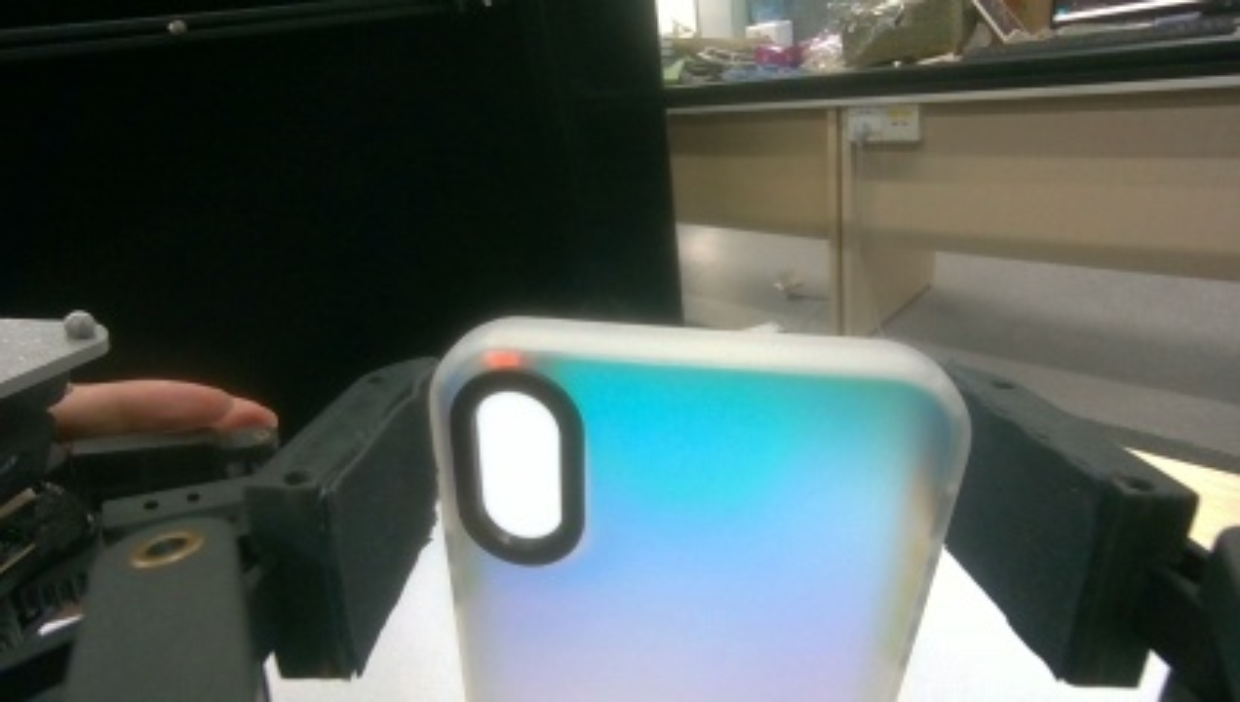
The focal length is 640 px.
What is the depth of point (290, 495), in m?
0.068
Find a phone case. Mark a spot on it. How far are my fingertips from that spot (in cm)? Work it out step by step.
Where the fingertips would meet: pixel (670, 389), depth: about 11.2 cm
Phone case: pixel (717, 577), depth: about 8.6 cm
Ahead = object depth - fingertip depth = 8.6 - 11.2 = -2.6 cm
Right of the fingertips: about 0.4 cm
Down from the fingertips: about 2.4 cm
Straight-line distance = sqrt(ahead^2 + right^2 + down^2) = sqrt((-2.6)^2 + 0.4^2 + 2.4^2) = 3.6 cm
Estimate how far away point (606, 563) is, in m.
0.086
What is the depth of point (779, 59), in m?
1.745
